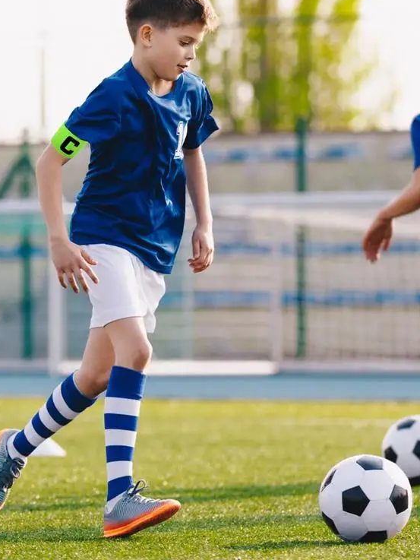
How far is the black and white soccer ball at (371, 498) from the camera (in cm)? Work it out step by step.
Endpoints: (318, 498), (412, 498)
Actual size ≈ 25.2 cm
Apparent size = 412 - 318 = 94 px
Focal length ≈ 2430 px
Distance = focal length × actual size / apparent size = 2430 × 25.2 / 94 = 651.4 cm
